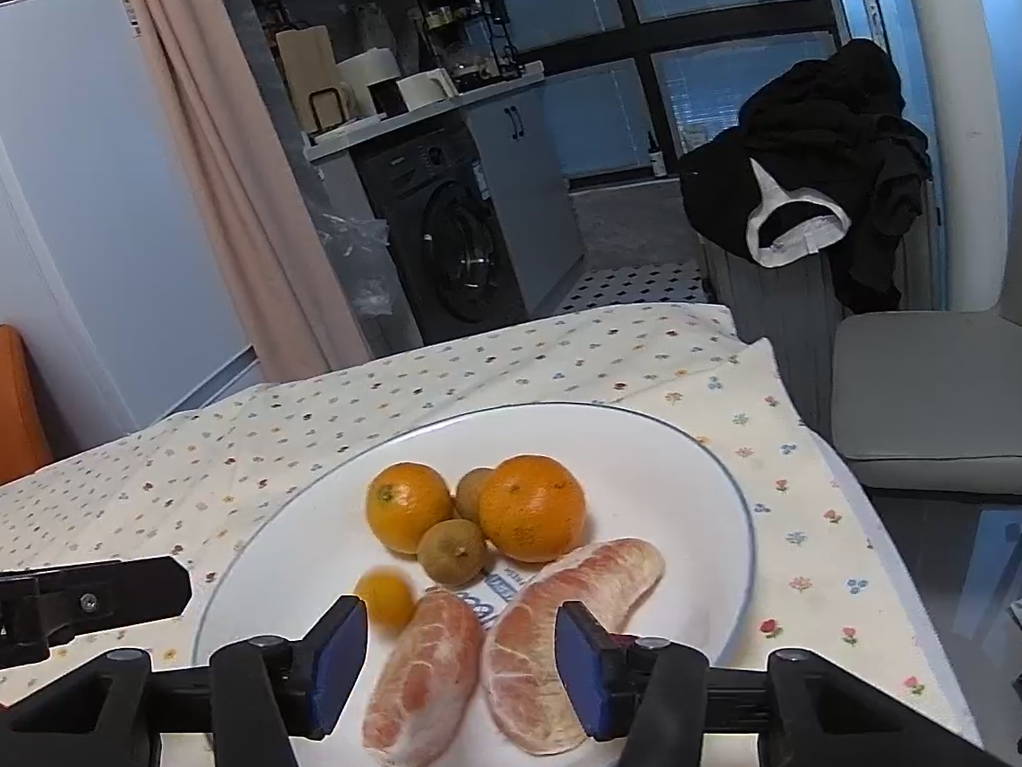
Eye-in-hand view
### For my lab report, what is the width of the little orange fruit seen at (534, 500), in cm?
4.0

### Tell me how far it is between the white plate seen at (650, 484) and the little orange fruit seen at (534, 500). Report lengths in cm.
4.8

